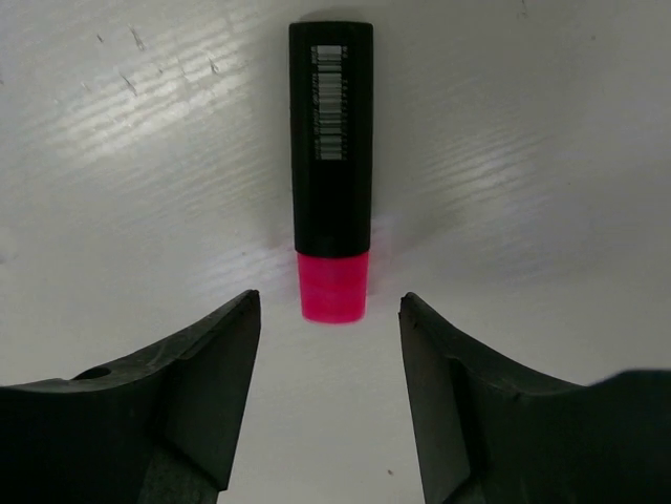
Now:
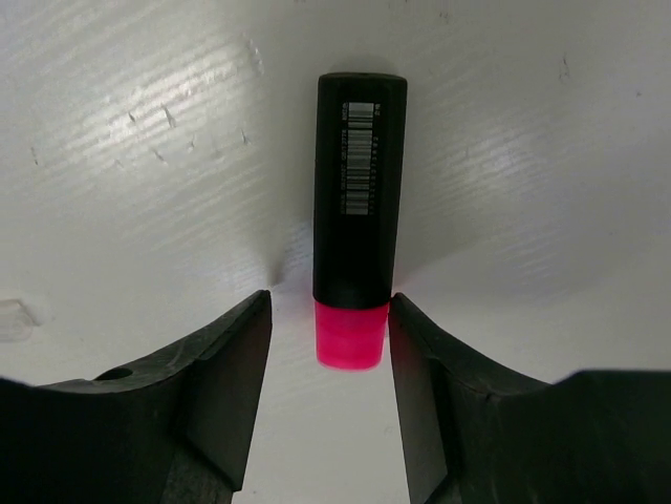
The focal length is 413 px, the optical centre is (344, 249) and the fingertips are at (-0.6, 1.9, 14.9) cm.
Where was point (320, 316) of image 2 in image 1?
[302, 269]
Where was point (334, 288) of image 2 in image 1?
[315, 237]
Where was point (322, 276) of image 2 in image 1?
[300, 225]
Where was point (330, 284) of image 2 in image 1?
[311, 233]
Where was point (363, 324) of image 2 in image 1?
[345, 275]
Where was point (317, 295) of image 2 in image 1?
[299, 247]
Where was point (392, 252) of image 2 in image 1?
[369, 204]
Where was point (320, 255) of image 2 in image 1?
[298, 203]
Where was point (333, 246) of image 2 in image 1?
[309, 192]
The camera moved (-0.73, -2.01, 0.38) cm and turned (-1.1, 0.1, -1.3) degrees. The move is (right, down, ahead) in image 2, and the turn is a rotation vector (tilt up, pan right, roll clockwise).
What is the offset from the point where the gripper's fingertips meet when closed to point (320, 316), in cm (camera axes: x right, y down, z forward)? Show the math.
Match in image 1: (302, 269)
Lens distortion: small
With the camera's turn undone = (302, 269) rotated by (1.1, -0.1, 1.3) degrees = (301, 260)
Parallax in y = 260 - 316 = -56 px
Pixels from centre = 260 - 249 = 11 px
Depth = (focal length * move down - pixels from centre * move ahead) / parallax = (413 * (-2.01) - 11 * 0.38) / (-56) = (-830.13 - 4.18) / (-56) = -834.31 / (-56) = 14.9 cm
Right of the camera = (x - centre x) * depth / focal length = (320 - 344) * 14.9 / 413 = -0.9 cm
Down from the camera = (y - centre y) * depth / focal length = (316 - 249) * 14.9 / 413 = 2.4 cm
From the fingertips = (right, down, depth) - fingertips = (-0.9, 2.4, 14.9) - (-0.6, 1.9, 14.9) = (-0.3, 0.5, 0.0) cm
Would the fingertips close on that exact spot? yes
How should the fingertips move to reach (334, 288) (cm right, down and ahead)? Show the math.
Match in image 1: (315, 237)
Lens distortion: small
With the camera's turn undone = (315, 237) rotated by (1.1, -0.1, 1.3) degrees = (315, 228)
Parallax in y = 228 - 288 = -60 px
Pixels from centre = 228 - 249 = -21 px
Depth = (focal length * move down - pixels from centre * move ahead) / parallax = (413 * (-2.01) - (-21) * 0.38) / (-60) = (-830.13 - (-7.98)) / (-60) = -822.15 / (-60) = 13.7 cm
Right of the camera = (x - centre x) * depth / focal length = (334 - 344) * 13.7 / 413 = -0.3 cm
Down from the camera = (y - centre y) * depth / focal length = (288 - 249) * 13.7 / 413 = 1.3 cm
From the fingertips = (right, down, depth) - fingertips = (-0.3, 1.3, 13.7) - (-0.6, 1.9, 14.9) = (0.3, -0.6, -1.2) cm
Would the fingertips close on that exact spot? maybe
